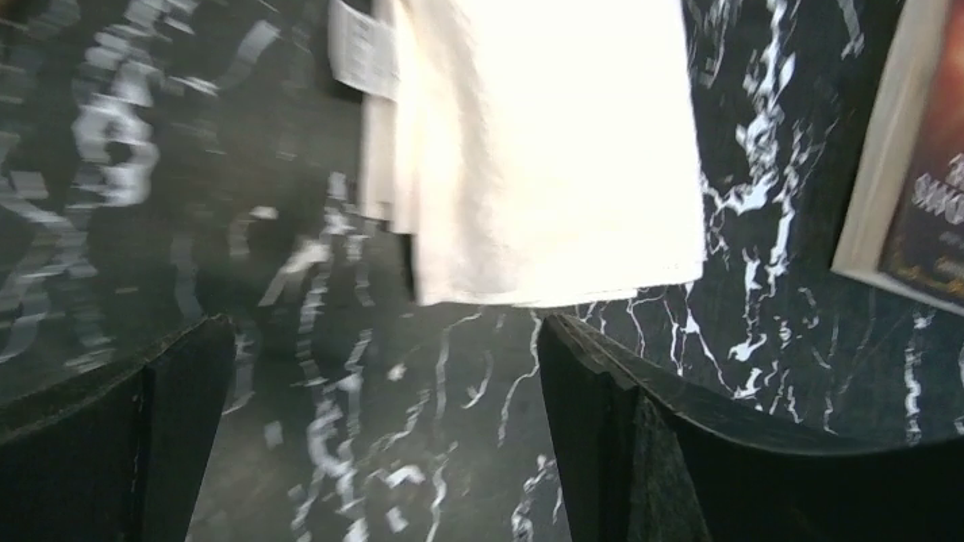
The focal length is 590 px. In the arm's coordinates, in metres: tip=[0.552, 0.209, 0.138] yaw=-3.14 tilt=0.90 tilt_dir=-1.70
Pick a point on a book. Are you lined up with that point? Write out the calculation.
Book: pixel (916, 229)
Where the gripper would land, going straight down: (352, 300)
Gap right in the picture ≈ 0.286 m
Gap up in the picture ≈ 0.034 m
Picture right, in the arm's axes = (cos(yaw), sin(yaw)) = (cos(-3.14), sin(-3.14)) = (-1.000, -0.002)
Picture up, in the arm's axes = (-sin(yaw), cos(yaw)) = (0.002, -1.000)
Move = gap right × picture right + gap up × picture up = 0.286 × (-1.000, -0.002) + 0.034 × (0.002, -1.000) = (-0.286, -0.035) m
New position = tip + move = (0.552, 0.209) + (-0.286, -0.035) = (0.266, 0.174) m
Length of the move = √((-0.286)² + (-0.035)²) = 0.288 m
Lined up (within 0.02 m)? 0.288 ≥ 0.02, so no
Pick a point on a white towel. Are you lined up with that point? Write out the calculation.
White towel: pixel (529, 161)
Where the gripper would land, going straight down: (352, 300)
Gap right in the picture ≈ 0.068 m
Gap up in the picture ≈ 0.057 m
Picture right, in the arm's axes = (cos(yaw), sin(yaw)) = (cos(-3.14), sin(-3.14)) = (-1.000, -0.002)
Picture up, in the arm's axes = (-sin(yaw), cos(yaw)) = (0.002, -1.000)
Move = gap right × picture right + gap up × picture up = 0.068 × (-1.000, -0.002) + 0.057 × (0.002, -1.000) = (-0.068, -0.057) m
New position = tip + move = (0.552, 0.209) + (-0.068, -0.057) = (0.484, 0.152) m
Length of the move = √((-0.068)² + (-0.057)²) = 0.089 m
Lined up (within 0.02 m)? 0.089 ≥ 0.02, so no
